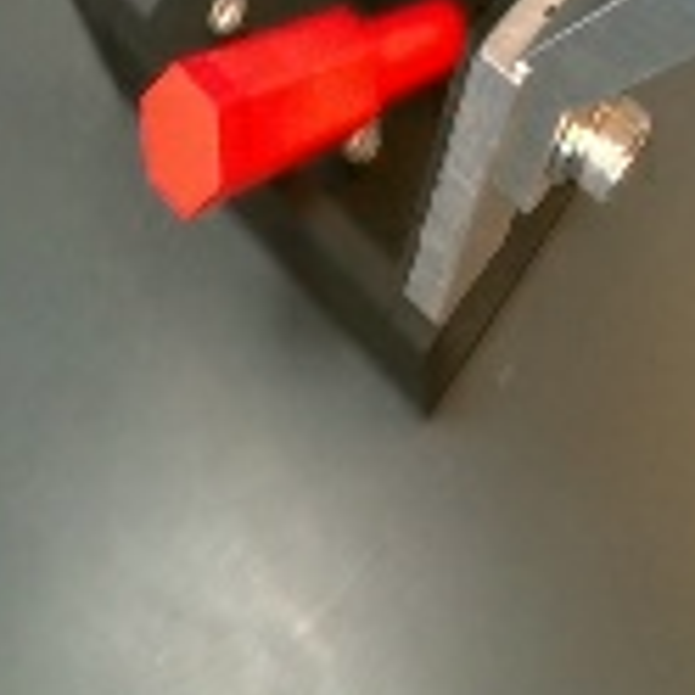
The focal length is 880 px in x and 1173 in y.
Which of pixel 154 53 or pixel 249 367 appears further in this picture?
pixel 249 367

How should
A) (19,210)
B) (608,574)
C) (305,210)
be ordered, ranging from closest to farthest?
(305,210) → (608,574) → (19,210)

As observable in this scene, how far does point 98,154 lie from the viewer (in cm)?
25.4

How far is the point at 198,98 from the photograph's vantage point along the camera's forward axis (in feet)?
0.517

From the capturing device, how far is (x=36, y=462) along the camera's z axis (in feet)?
0.771

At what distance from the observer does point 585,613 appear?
0.219 meters

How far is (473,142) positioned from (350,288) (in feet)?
0.272

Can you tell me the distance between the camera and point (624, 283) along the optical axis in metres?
0.235

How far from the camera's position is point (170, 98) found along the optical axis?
6.37 inches

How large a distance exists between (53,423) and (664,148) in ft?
0.563

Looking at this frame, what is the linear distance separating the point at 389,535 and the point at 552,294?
2.44 inches

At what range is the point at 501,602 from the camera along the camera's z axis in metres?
0.220

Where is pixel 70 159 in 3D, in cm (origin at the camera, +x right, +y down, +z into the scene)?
(-8.3, -4.2, 25.5)

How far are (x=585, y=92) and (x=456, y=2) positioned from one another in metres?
0.133

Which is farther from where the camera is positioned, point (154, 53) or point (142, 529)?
point (142, 529)

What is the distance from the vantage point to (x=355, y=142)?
0.233m

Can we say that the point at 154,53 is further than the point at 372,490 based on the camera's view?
No

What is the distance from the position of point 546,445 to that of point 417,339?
0.057m

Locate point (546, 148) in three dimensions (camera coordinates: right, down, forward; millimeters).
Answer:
(25, -19, 115)

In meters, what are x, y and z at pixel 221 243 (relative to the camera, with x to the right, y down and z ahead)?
(-0.035, -0.022, 0.245)

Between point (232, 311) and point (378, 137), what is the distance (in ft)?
0.174

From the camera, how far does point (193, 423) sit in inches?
9.23

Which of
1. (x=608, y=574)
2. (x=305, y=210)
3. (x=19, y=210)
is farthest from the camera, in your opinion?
(x=19, y=210)
